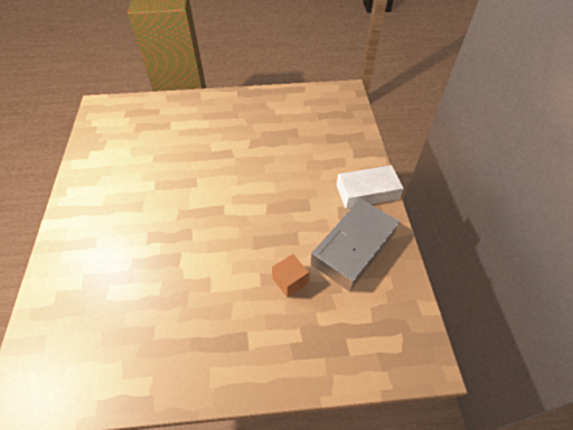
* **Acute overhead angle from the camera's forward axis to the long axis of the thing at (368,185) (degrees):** 78
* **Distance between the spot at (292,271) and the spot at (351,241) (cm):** 16.9
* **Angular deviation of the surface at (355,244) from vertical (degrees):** 89
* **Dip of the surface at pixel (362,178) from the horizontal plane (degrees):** 0
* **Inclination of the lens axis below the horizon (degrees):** 54
